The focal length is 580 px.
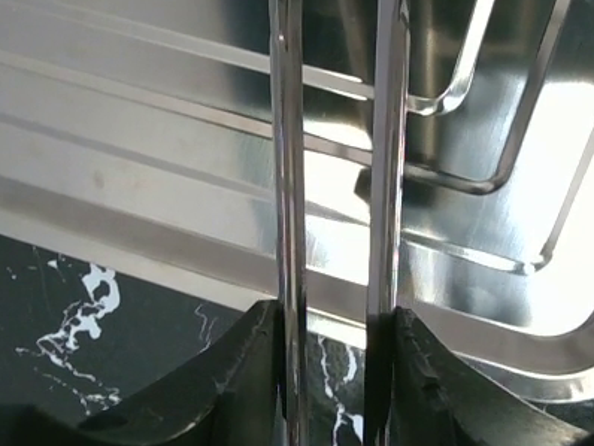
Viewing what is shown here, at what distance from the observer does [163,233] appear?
0.222 meters

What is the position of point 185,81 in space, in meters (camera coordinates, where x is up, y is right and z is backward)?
(0.048, -0.037, -0.202)

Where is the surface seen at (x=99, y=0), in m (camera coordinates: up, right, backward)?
(0.074, -0.065, -0.201)

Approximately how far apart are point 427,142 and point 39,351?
0.196 metres

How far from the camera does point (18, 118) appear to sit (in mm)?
226

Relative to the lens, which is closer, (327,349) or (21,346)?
(327,349)

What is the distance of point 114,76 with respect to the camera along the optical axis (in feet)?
0.687

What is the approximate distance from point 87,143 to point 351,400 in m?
0.141

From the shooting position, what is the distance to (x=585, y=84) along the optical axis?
166mm

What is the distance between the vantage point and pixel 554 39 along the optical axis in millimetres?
165

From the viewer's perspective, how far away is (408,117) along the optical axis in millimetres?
185

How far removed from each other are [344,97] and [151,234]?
0.089m

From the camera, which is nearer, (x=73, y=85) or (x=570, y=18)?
(x=570, y=18)

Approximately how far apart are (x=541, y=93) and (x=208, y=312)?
14.7cm

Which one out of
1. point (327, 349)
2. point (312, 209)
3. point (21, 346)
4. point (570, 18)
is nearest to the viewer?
point (570, 18)

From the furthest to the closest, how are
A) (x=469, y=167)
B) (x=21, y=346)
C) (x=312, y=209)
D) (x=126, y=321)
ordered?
(x=21, y=346)
(x=126, y=321)
(x=312, y=209)
(x=469, y=167)

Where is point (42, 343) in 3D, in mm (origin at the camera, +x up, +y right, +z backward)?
(-54, -112, -265)

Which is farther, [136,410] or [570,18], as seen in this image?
[570,18]

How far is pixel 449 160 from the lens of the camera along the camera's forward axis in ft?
0.609

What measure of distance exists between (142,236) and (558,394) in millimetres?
161

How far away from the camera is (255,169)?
20.6 centimetres

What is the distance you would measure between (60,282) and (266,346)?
160 mm

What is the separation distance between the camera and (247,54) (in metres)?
0.193
